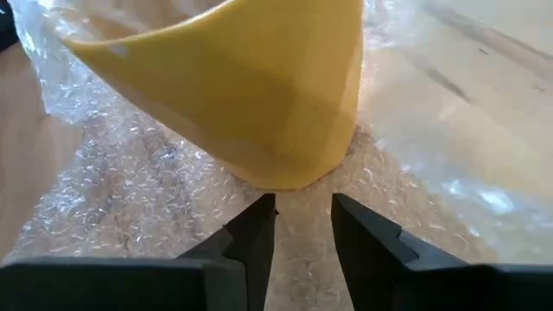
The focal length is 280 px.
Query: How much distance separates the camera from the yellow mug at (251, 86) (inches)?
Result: About 2.9 in.
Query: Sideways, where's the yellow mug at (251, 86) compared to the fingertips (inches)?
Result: 0.7 in to the left.
